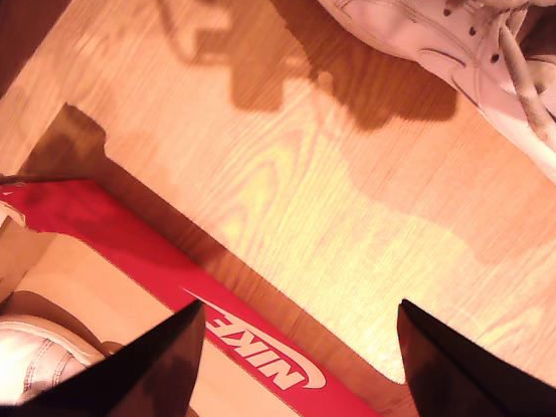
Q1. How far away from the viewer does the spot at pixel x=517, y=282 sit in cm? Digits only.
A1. 29.7

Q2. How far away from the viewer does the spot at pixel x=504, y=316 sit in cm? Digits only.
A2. 30.0

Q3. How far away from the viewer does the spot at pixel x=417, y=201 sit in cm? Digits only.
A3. 30.4

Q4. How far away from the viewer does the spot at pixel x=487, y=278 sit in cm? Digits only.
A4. 30.0

